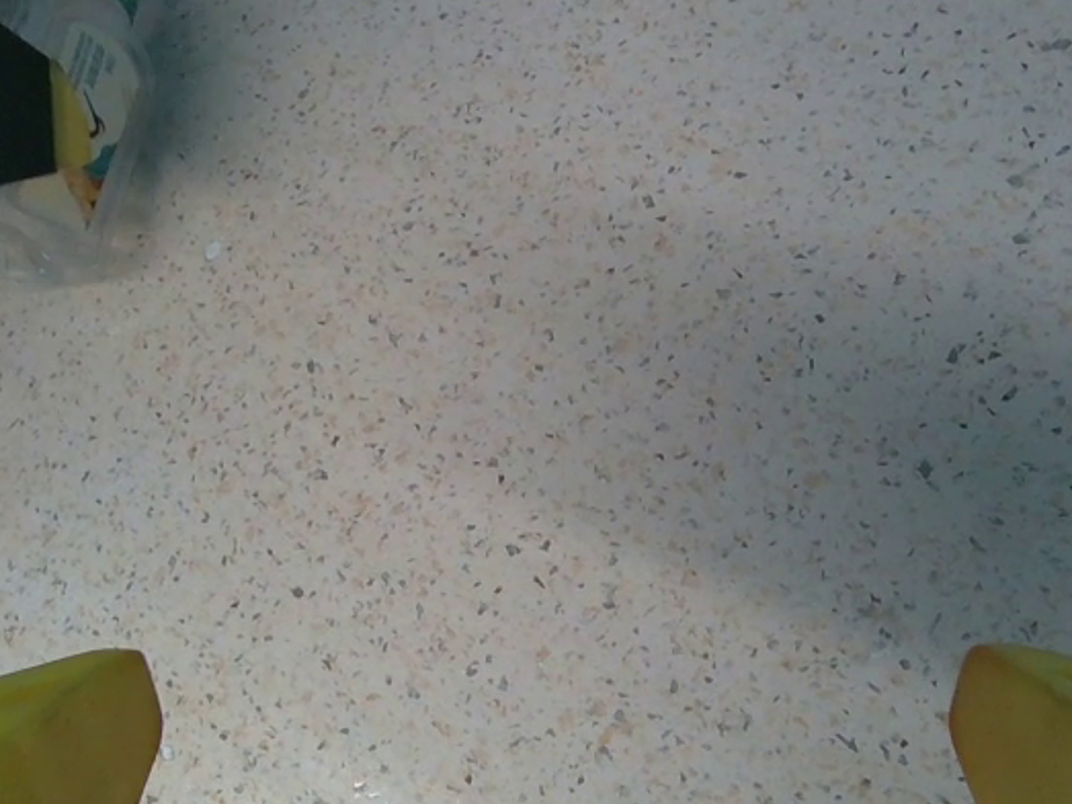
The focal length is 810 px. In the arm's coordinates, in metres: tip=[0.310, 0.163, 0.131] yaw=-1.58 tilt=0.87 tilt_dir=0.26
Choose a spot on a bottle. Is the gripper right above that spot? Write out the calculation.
Bottle: pixel (37, 230)
Where the gripper would land: (696, 696)
Gap right in the image ≈ -0.220 m
Gap up in the image ≈ 0.159 m
Image right, in the arm's axes = (cos(yaw), sin(yaw)) = (cos(-1.58), sin(-1.58)) = (-0.009, -1.000)
Image up, in the arm's axes = (-sin(yaw), cos(yaw)) = (1.000, -0.009)
Move = gap right × image right + gap up × image up = -0.220 × (-0.009, -1.000) + 0.159 × (1.000, -0.009) = (0.161, 0.219) m
Target = tip + move = (0.310, 0.163) + (0.161, 0.219) = (0.471, 0.382) m
Distance to move = √(0.161² + 0.219²) = 0.272 m
Lined up (within 0.02 m)? 0.272 ≥ 0.02, so no
